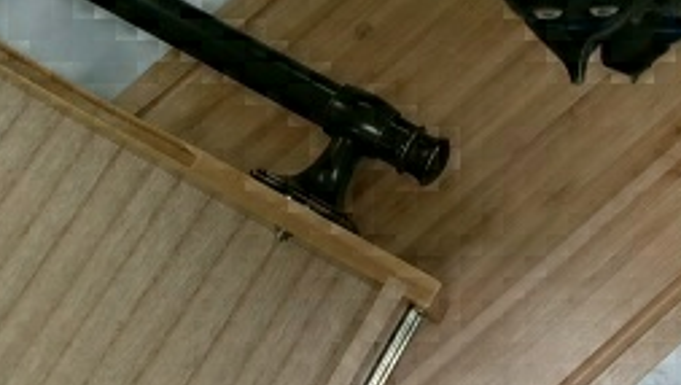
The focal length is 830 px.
(1) For this image, determine the depth of the black bar handle at (205, 44).
Options: 48 millimetres | 97 millimetres | 197 millimetres | 399 millimetres
Solution: 399 millimetres
(2) What's the distance to the flat cutting board at (612, 262) from the camera position?
Options: 407 millimetres | 682 millimetres
Solution: 407 millimetres
(3) How far does the camera sit from the spot at pixel (267, 208)?
Options: 348 millimetres | 580 millimetres
Solution: 348 millimetres
(4) what depth is the spot at pixel (345, 257) at
Options: 340 millimetres | 916 millimetres | 558 millimetres
Solution: 340 millimetres
(5) Tell which is farther away: the spot at pixel (332, 189) or the spot at pixel (547, 144).
Options: the spot at pixel (332, 189) | the spot at pixel (547, 144)
Solution: the spot at pixel (547, 144)
(6) How far does the spot at pixel (345, 257) sit from the flat cutting board at (612, 262)?
Options: 106 millimetres | 216 millimetres | 151 millimetres
Solution: 151 millimetres
